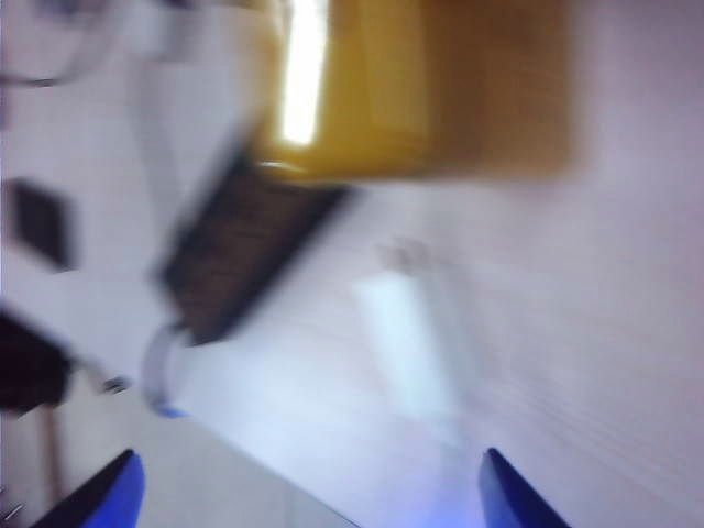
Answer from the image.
How far and in which direction is the power strip from the gripper's fingertips? Give it as x, y, z in metres using camera axes x right, y up, z backward.
-0.065, 0.039, -0.225
If the gripper's fingertips are the origin and the axes are the camera's (x right, y up, z backward), what are the white charger's coordinates in metres?
0.034, -0.012, -0.193
